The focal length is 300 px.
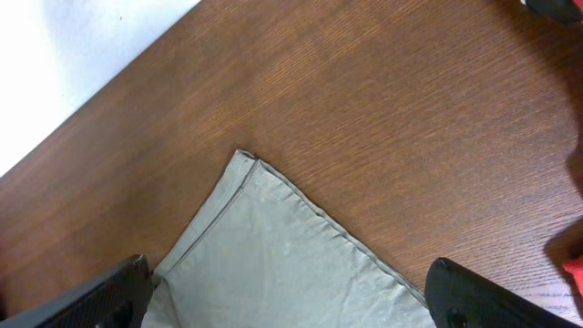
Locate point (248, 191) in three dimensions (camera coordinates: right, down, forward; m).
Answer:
(-0.045, 0.032, 0.326)

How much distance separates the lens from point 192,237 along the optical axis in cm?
35.5

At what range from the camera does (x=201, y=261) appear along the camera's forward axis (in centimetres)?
35.2

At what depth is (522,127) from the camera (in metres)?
0.236

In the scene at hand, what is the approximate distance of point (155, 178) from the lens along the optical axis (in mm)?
372

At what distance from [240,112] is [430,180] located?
0.665 ft

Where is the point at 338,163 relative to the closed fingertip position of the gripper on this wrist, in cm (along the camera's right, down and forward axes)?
(4.9, -3.4, 19.5)

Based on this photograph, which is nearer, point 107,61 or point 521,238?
point 521,238

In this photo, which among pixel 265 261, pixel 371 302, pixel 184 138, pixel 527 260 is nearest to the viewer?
pixel 527 260

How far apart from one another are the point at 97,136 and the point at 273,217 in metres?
0.282

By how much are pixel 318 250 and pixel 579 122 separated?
0.239 meters

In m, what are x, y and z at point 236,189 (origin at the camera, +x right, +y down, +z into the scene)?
(-0.059, 0.029, 0.331)

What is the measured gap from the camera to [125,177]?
390 millimetres

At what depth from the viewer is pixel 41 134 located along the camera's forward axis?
44.0 centimetres

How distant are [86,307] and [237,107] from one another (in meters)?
0.278

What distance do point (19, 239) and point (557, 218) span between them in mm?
703

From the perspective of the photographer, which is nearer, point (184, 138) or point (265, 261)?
point (265, 261)

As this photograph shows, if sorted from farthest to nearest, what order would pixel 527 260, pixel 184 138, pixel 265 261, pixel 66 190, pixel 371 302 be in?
pixel 66 190, pixel 184 138, pixel 265 261, pixel 371 302, pixel 527 260

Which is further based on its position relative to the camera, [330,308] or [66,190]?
[66,190]

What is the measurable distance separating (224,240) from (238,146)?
11.0 cm

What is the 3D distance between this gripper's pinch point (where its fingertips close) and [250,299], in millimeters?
267

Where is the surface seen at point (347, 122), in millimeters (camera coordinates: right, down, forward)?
(56, -39, 285)

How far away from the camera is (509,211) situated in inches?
9.51

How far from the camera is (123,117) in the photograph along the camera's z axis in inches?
15.26

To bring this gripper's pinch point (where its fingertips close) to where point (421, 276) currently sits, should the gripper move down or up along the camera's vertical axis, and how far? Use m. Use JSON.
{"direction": "down", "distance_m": 0.069}

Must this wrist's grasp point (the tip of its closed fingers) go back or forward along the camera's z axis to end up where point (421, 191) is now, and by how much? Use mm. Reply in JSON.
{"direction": "forward", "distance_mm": 170}

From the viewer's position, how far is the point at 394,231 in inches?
10.78
